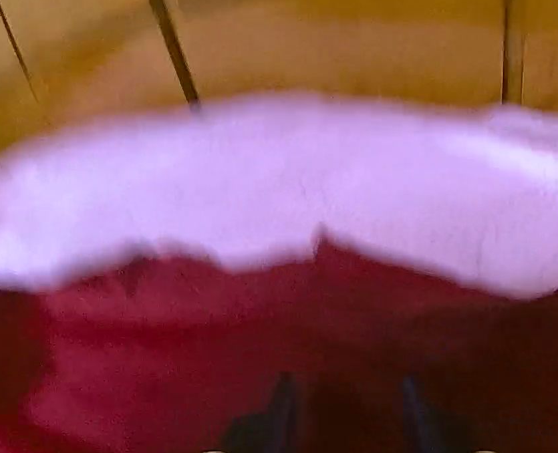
Q1. The point at <115, 17> or the point at <77, 369>: which one is farther away from the camera?
A1. Probably the point at <115, 17>.

Q2. How far is the point at <363, 132> from the point at <51, 139>? Answer in cm.
A2. Straight line: 66 centimetres.

Q3. Which is at less depth: the point at <51, 139> or the point at <363, 132>?
A3. The point at <363, 132> is the nearer one.

Q4. What is the depth value of the point at <64, 205>? Answer in cm.
A4. Estimated at 43 centimetres.

Q5. When you look at this photo, can you tell me which of the two, the point at <209, 115> or the point at <287, 327>, is positioned farther away from the camera that took it?
A5. That would be the point at <209, 115>.

Q6. Find the distance between the point at <64, 205> and the point at <115, 17>. Answer in cm.
A6. 26 centimetres

